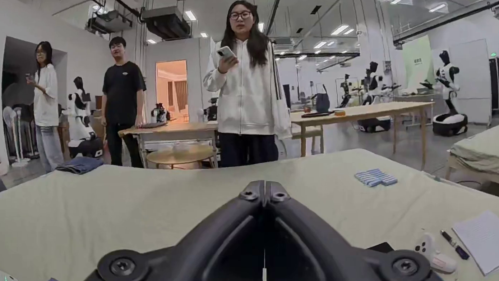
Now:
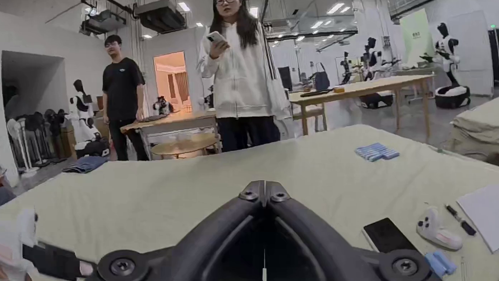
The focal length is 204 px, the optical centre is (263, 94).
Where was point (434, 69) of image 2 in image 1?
[433, 96]
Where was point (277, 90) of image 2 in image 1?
[281, 110]
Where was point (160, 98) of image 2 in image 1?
[159, 105]
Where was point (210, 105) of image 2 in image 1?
[210, 117]
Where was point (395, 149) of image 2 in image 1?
[394, 175]
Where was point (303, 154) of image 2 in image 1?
[303, 176]
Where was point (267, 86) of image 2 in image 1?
[272, 106]
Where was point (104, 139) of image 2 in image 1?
[98, 139]
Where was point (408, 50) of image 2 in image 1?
[408, 76]
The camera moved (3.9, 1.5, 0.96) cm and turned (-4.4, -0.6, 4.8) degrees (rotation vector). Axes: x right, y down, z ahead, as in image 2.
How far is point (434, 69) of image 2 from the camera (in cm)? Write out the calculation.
Match in image 1: (433, 96)
Lens distortion: too large to triangulate
Depth by eye ≈ 335.1 cm
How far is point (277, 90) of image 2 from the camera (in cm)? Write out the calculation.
Match in image 1: (281, 110)
Lens distortion: small
Without the rotation = (281, 110) rotated by (4.4, 0.6, -4.8) degrees = (284, 93)
Parallax in x = 284 - 277 = 7 px, too small to triangulate
Depth by eye ≈ 122.1 cm
